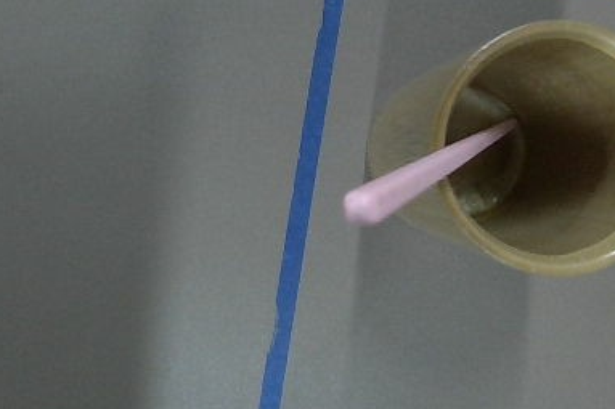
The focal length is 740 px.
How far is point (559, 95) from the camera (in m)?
0.30
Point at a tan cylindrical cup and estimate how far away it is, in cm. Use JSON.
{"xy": [578, 186], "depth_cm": 29.2}
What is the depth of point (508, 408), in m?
0.36
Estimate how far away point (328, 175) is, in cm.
36.2
